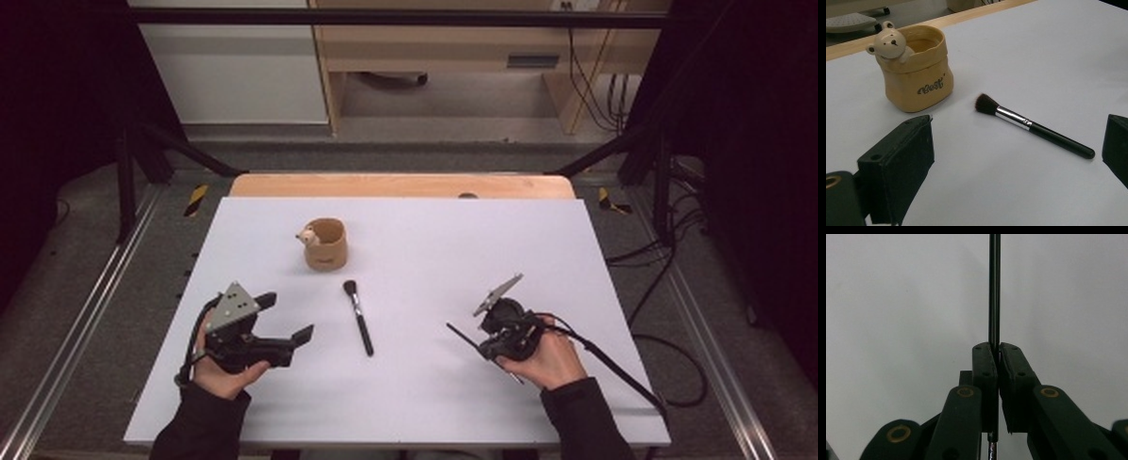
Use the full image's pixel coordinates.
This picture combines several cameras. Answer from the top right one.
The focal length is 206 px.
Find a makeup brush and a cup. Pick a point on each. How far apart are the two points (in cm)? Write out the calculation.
Makeup brush: at (1033, 126), depth ≈ 23.4 cm
Cup: at (917, 78), depth ≈ 22.2 cm
Offset in the image plane ≈ 13.8 cm
Depth offset = 23.4 - 22.2 = 1.2 cm
Distance = sqrt(offset in the image plane^2 + depth offset^2) = sqrt(13.8^2 + 1.2^2) = 13.9 cm
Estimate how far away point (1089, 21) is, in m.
0.459
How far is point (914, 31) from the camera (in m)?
0.248
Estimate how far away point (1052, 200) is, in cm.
18.6
